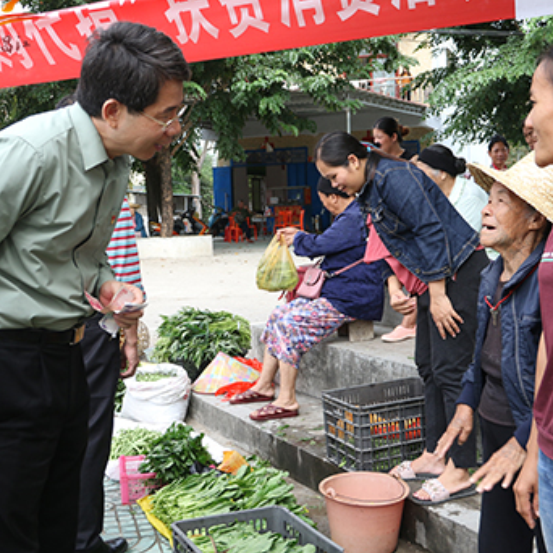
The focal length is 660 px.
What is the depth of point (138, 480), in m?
4.074
